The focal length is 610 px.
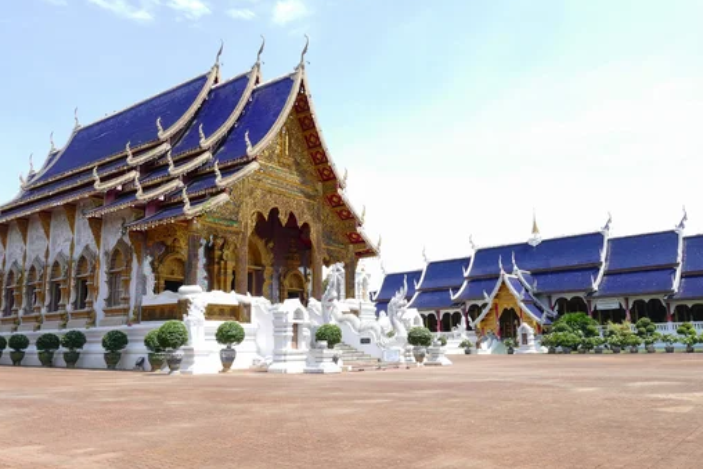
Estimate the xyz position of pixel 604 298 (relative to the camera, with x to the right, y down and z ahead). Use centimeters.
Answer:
(1517, 383, 3665)

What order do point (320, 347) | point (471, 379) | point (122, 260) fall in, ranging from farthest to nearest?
point (122, 260) → point (320, 347) → point (471, 379)

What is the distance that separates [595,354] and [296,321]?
16848mm

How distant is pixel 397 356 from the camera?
18368 mm

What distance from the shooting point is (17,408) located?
7.84 metres

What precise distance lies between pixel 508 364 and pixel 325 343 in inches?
286

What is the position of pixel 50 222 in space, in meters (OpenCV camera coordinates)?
(-11.32, -0.46, 23.29)

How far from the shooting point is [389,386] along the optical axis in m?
10.8

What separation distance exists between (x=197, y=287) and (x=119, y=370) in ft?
11.8

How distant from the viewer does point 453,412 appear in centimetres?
709

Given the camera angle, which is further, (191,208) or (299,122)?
(299,122)

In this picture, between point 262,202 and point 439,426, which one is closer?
point 439,426

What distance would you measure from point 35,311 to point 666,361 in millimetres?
21860

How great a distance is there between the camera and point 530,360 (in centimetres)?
2252

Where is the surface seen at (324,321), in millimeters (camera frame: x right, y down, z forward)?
(-785, 2542, 17883)

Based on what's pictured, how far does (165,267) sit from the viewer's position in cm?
1908

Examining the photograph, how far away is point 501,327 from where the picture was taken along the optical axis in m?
38.2

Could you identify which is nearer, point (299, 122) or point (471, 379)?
point (471, 379)

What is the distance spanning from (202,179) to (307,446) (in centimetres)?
1555

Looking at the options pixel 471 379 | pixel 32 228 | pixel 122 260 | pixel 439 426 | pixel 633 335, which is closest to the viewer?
pixel 439 426

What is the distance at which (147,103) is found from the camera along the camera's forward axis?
2679 centimetres

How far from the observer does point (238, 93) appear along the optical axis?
2267 cm

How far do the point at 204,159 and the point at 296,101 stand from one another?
4179 mm
